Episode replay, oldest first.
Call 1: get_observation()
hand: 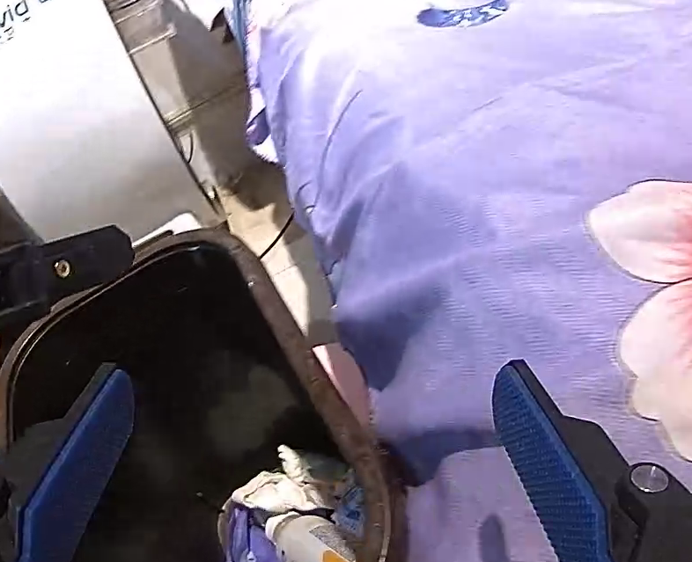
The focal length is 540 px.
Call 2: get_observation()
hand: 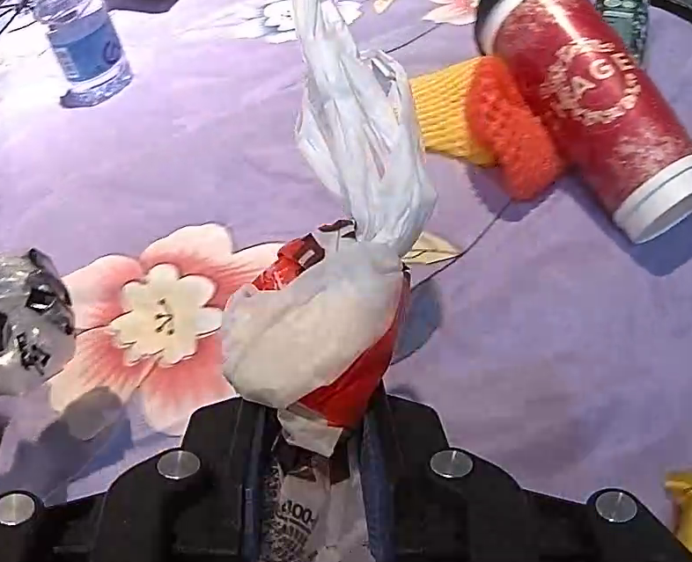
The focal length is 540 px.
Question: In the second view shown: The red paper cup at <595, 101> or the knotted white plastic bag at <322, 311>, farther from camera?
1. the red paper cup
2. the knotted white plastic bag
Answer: 1

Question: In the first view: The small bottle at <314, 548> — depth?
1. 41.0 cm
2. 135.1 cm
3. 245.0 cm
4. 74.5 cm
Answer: 1

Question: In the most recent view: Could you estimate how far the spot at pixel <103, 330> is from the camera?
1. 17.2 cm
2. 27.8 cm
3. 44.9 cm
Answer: 2

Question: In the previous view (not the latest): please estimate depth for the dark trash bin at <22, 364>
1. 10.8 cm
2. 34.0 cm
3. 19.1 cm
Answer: 2

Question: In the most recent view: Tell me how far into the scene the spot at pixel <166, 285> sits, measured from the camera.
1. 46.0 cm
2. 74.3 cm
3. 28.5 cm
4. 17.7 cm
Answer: 3

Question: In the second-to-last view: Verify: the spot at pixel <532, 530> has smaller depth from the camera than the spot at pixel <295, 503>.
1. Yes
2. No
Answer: 1

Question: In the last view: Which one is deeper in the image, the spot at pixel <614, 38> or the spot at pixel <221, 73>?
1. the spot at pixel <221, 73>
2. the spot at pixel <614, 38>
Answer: 1

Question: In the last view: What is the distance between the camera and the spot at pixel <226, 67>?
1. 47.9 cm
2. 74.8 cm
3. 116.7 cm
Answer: 1

